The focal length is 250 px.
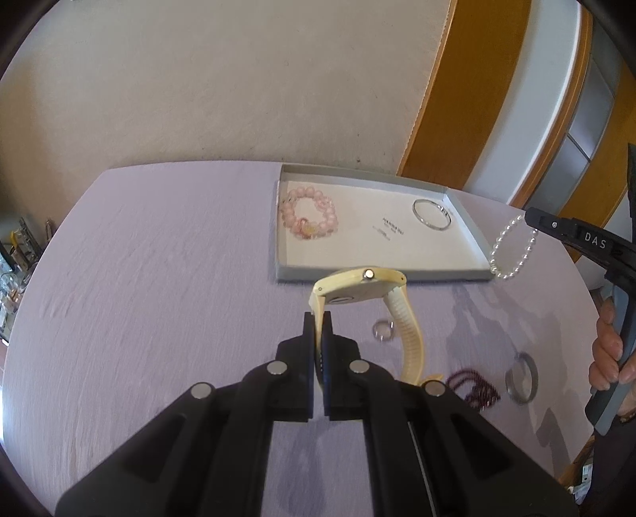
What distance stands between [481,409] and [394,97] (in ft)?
1.48

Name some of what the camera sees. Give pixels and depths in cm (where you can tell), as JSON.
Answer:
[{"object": "round metal ring", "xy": [521, 377]}, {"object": "silver bangle", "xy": [433, 214]}, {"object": "dark red bead string", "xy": [474, 387]}, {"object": "grey tray", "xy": [391, 248], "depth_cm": 29.6}, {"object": "pink bead bracelet", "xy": [309, 214]}, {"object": "small silver ring", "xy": [382, 331]}]

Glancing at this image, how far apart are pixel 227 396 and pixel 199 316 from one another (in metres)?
0.16

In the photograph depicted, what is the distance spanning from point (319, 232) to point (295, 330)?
0.12m

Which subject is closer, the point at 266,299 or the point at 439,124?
the point at 266,299

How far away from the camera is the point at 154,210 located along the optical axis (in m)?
0.28

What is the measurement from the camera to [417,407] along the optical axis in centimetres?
6.4

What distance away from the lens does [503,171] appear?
1.406 feet

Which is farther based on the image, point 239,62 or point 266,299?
point 239,62

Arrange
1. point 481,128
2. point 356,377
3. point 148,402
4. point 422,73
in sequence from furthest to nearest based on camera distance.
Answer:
point 481,128, point 422,73, point 148,402, point 356,377

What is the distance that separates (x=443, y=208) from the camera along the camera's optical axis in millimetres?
373

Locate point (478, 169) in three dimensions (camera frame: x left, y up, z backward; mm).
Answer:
(-355, 202, -429)

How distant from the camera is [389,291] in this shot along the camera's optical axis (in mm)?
120

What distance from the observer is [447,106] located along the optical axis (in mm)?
316

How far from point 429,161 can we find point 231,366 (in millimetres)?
459

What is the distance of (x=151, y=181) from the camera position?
31.9 centimetres

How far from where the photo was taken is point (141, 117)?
11.57 inches

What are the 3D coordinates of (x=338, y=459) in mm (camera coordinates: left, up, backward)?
(-16, -155, -144)
